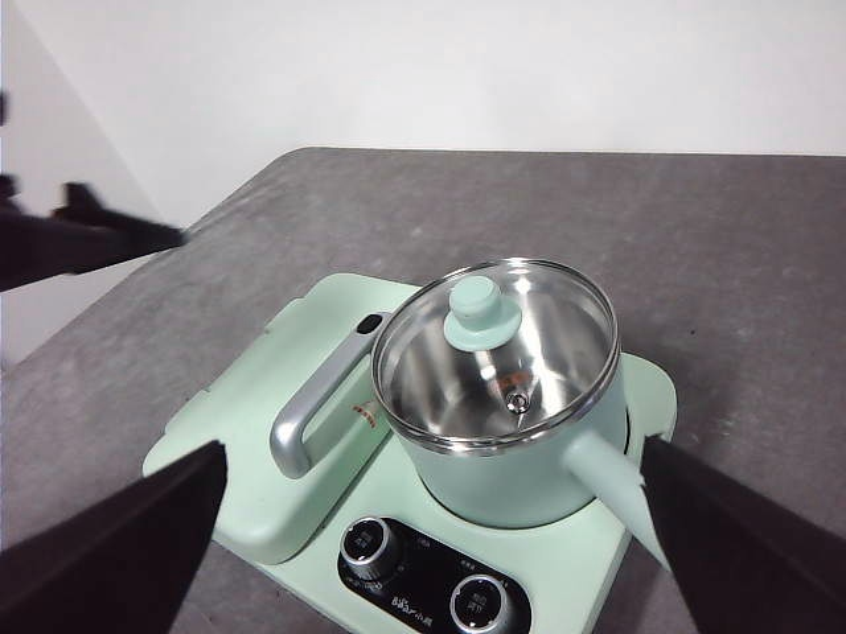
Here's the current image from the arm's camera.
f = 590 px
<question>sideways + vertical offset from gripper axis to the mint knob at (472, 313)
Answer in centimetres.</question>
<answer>right: 2.2, then down: 5.2</answer>
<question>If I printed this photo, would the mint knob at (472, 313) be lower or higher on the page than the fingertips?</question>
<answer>higher</answer>
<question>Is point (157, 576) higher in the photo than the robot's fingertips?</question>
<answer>no</answer>
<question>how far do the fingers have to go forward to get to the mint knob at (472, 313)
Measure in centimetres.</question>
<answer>21.8</answer>
